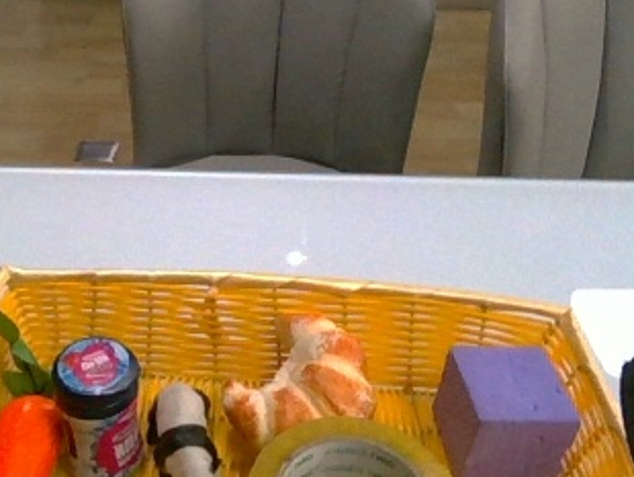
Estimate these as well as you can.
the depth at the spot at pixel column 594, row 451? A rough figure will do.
About 49 cm from the camera.
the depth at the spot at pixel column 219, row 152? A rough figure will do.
About 119 cm from the camera.
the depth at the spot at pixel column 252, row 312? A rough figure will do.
About 54 cm from the camera.
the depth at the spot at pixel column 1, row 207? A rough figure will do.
About 74 cm from the camera.
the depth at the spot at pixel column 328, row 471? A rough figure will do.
About 47 cm from the camera.
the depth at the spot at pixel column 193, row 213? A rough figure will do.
About 75 cm from the camera.
